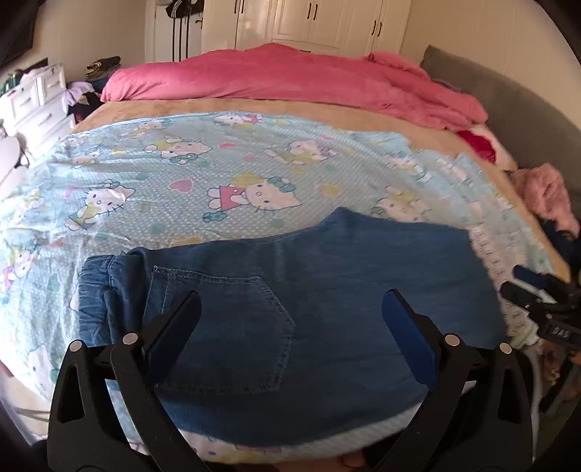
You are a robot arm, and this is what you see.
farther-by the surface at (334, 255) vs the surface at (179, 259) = 5.3 cm
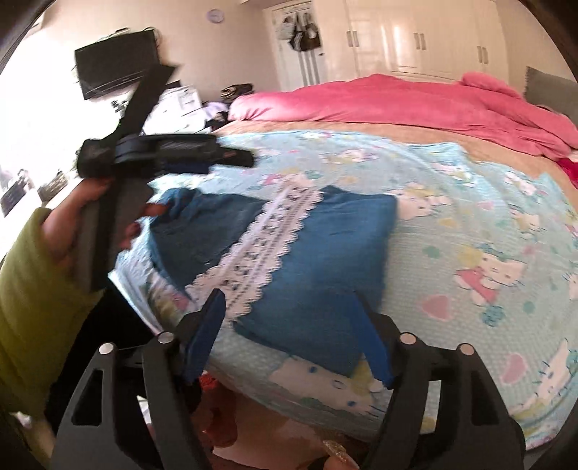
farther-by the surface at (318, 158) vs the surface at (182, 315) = 23.7 cm
